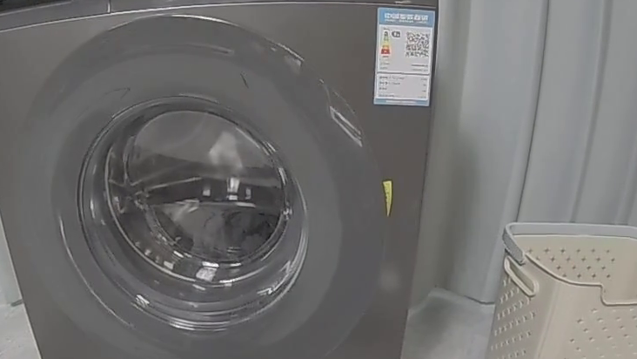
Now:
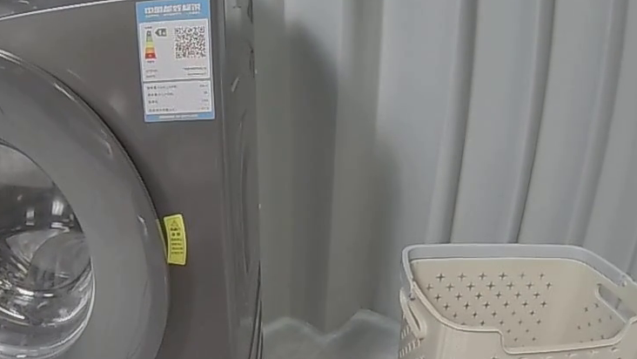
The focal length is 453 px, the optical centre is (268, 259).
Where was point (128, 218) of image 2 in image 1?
[346, 183]
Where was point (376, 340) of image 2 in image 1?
[452, 314]
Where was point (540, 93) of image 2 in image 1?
[598, 97]
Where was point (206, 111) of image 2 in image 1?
[423, 100]
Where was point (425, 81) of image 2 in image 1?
[505, 84]
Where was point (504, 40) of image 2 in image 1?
[570, 51]
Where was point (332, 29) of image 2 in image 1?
hidden
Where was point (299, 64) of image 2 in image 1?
hidden
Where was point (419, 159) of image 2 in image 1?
[496, 151]
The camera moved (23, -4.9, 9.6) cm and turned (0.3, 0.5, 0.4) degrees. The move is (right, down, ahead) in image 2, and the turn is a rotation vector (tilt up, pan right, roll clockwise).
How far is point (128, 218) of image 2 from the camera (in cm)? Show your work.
Match in image 1: (346, 183)
Lens distortion: small
Without the rotation = (346, 183) rotated by (-0.3, -0.5, -0.4) degrees = (341, 185)
Shift in x = 341 - 128 = 213 px
Pixels from centre = 341 - 268 = 73 px
Depth = (focal length × move right - pixels from centre × move ahead) / shift = (453 × 23 - 73 × 9.6) / 213 = (10419 - 700.8) / 213 = 9718.2 / 213 = 45.6 cm
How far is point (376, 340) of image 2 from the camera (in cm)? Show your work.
Match in image 1: (452, 314)
Lens distortion: too large to triangulate
Depth ≈ 109.6 cm
